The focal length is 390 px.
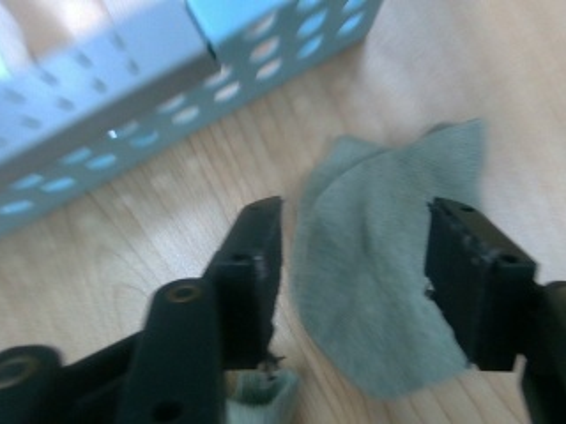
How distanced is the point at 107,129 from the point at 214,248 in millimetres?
78

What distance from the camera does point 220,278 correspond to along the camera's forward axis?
0.243 feet

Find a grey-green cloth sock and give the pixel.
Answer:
(386, 265)

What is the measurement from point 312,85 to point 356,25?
27 millimetres

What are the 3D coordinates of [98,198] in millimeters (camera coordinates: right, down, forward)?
(-67, -5, 147)

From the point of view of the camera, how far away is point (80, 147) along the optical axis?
0.073m

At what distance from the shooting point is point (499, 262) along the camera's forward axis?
67 millimetres

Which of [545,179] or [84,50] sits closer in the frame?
[84,50]

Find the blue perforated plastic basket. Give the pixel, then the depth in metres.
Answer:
[121, 113], 0.069 metres

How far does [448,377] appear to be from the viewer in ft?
0.452

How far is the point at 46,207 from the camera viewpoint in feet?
0.465

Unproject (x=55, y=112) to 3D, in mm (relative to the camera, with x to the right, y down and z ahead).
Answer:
(-36, -16, 64)

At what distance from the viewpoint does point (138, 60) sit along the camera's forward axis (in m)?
0.063

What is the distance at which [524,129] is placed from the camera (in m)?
0.138

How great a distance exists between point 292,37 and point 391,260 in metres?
0.083

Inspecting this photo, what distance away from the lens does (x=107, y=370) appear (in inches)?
2.63

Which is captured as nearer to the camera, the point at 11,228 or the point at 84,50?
the point at 84,50

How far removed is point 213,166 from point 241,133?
1.6 centimetres
